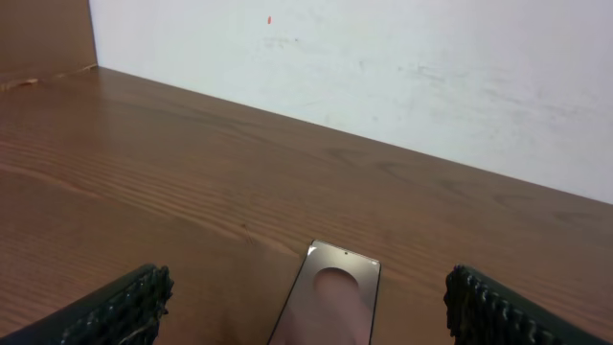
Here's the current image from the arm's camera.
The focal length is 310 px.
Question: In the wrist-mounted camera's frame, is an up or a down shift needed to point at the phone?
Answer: down

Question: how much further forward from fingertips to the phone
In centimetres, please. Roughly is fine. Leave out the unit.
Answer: 12

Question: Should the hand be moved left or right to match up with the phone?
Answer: right

